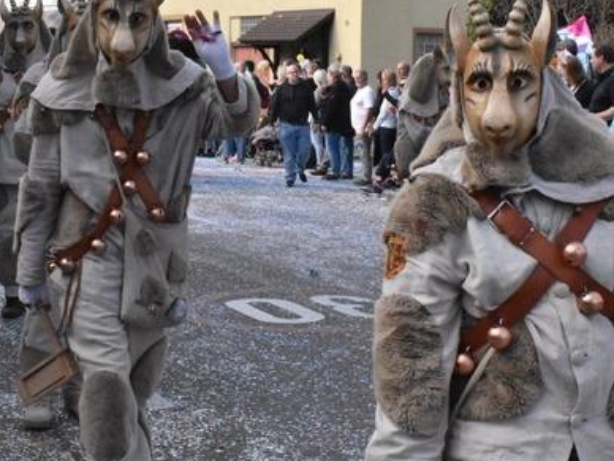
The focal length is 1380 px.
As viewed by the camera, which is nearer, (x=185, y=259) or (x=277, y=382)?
(x=185, y=259)

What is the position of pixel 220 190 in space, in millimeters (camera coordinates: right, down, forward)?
(-1155, -530, 18534)

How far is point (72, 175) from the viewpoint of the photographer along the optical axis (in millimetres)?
5163

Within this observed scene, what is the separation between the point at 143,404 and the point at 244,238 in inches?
327

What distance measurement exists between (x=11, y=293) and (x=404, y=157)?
3419mm

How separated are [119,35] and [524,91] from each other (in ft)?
7.05

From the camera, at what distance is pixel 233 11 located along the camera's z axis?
33247 millimetres

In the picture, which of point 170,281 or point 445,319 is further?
point 170,281

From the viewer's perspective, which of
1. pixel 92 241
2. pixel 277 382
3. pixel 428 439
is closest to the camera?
pixel 428 439

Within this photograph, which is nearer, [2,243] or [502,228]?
[502,228]

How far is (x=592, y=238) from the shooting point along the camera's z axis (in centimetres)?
327

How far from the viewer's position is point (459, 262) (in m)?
3.23

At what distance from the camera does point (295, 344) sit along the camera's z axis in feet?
27.9

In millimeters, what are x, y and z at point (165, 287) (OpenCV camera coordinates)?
(-524, 211, 5138)

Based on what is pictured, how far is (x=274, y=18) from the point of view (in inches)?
1236

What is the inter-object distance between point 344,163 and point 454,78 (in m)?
17.9

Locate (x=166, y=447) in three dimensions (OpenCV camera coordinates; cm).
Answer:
(-63, 97, 622)

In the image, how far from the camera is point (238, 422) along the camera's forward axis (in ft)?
21.9

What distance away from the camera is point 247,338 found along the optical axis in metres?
8.69

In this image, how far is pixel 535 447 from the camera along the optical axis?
3.21 m

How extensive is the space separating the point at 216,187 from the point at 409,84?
12.2m

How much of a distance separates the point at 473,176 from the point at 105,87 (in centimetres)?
221

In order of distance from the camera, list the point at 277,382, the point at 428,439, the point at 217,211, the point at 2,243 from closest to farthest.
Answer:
the point at 428,439, the point at 277,382, the point at 2,243, the point at 217,211
